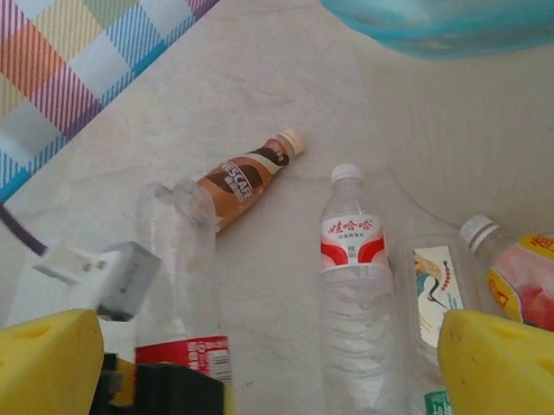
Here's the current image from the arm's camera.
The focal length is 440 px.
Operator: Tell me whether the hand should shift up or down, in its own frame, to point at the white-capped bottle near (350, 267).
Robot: down
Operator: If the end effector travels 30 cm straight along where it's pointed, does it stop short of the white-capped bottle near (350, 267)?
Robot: no
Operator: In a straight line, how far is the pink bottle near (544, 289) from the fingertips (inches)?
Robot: 11.1
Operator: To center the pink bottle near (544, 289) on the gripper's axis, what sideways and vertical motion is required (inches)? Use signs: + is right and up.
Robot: [7.4, -5.2]
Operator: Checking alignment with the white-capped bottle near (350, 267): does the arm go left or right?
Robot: right
